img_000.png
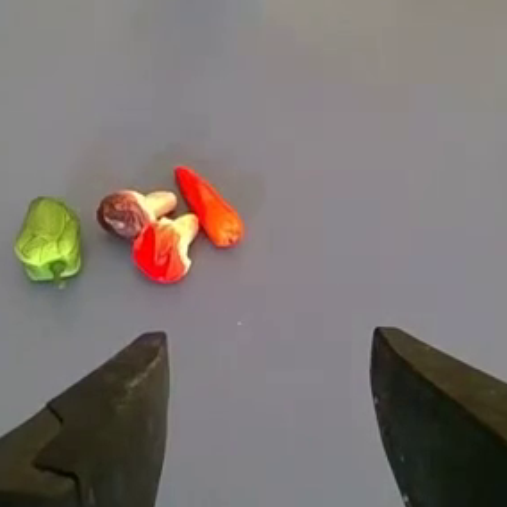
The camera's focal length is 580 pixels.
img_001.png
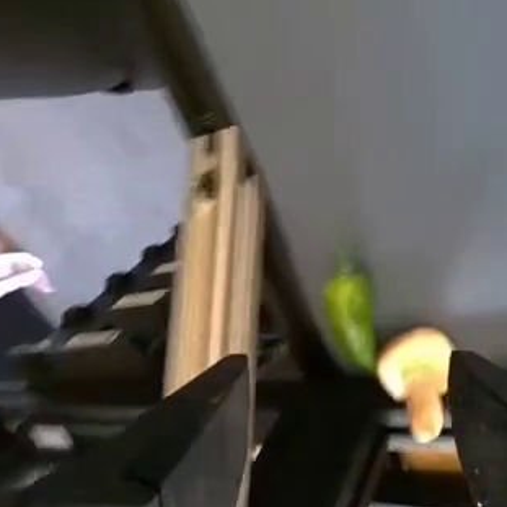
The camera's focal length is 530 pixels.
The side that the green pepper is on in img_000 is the left.
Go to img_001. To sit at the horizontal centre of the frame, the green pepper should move left.
